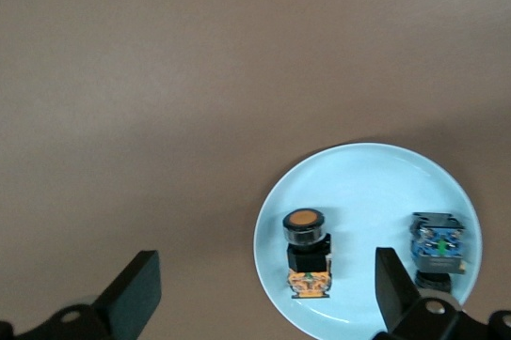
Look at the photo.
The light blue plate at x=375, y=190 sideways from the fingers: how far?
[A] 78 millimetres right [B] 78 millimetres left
[A]
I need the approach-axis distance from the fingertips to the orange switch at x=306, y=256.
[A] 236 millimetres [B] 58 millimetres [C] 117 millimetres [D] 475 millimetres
[C]
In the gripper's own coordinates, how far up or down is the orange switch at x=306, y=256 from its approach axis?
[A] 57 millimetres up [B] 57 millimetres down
[B]
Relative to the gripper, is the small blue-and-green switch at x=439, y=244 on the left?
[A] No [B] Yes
[A]
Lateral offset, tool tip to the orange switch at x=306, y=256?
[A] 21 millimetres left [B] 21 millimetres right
[B]
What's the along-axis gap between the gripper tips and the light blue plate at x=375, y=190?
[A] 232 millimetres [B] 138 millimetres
[B]
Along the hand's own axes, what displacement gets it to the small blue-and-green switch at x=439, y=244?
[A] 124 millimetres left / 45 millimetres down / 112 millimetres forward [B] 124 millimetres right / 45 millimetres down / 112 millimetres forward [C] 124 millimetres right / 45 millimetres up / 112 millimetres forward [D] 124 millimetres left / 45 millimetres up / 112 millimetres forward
[B]
